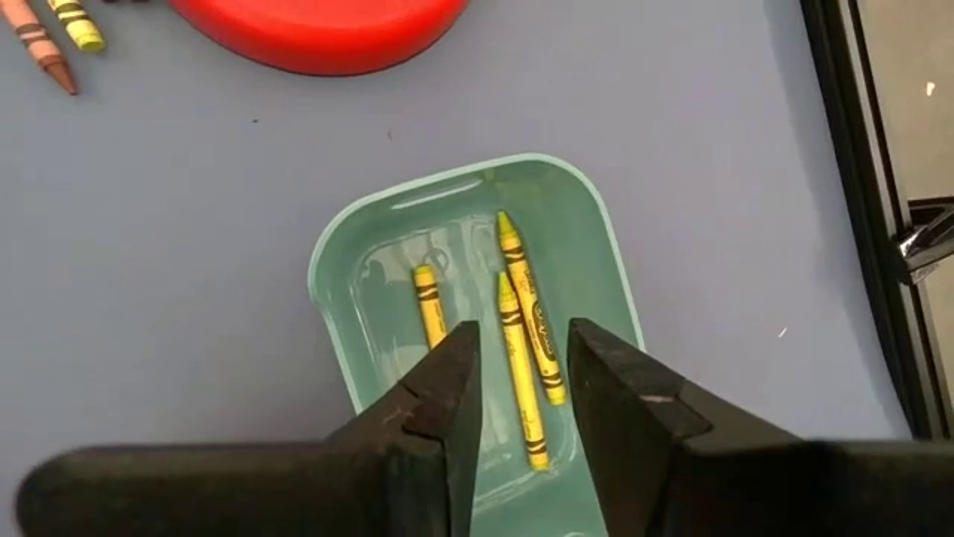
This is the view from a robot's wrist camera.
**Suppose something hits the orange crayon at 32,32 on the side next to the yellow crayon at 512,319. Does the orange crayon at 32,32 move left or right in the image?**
Left.

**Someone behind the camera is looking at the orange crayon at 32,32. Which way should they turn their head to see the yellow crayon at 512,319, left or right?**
Right.

